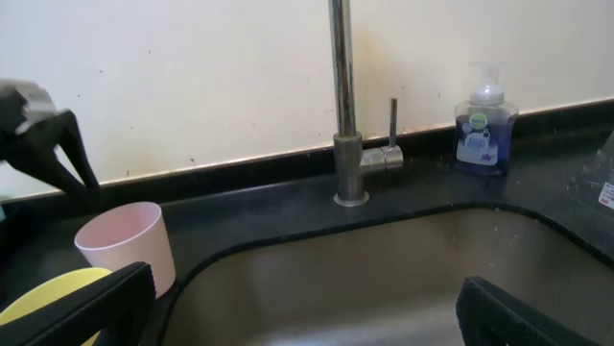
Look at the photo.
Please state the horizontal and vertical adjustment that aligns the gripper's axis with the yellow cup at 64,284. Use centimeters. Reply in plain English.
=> Aligning the claw with the yellow cup at 64,284 in gripper coordinates takes 18.5cm to the left and 11.0cm down.
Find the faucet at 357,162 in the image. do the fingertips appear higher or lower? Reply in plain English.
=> In the image, the fingertips appear lower than the faucet at 357,162.
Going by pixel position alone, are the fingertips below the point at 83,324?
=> No.
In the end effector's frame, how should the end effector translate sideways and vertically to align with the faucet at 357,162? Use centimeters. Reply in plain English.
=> The alignment correction needed for the faucet at 357,162 in the gripper frame is 6.3cm to the right and 11.0cm down.
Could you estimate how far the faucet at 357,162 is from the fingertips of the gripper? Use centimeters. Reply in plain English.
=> Measured at the fingertips, my distance to the faucet at 357,162 is 33.2cm.
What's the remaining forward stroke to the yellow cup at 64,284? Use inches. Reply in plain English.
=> The along-axis distance from the fingertips to the yellow cup at 64,284 works out to 3.7in.
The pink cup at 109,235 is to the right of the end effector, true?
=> No.
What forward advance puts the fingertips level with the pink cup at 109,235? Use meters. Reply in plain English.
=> Projected onto the approach axis, the distance from the fingertips to the pink cup at 109,235 comes to 0.177m.
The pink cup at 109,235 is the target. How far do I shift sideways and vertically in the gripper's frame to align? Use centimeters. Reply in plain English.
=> In the tool frame, pointing the fingers straight at the pink cup at 109,235 calls for a shift of 20.5cm to the left and 13.2cm down.
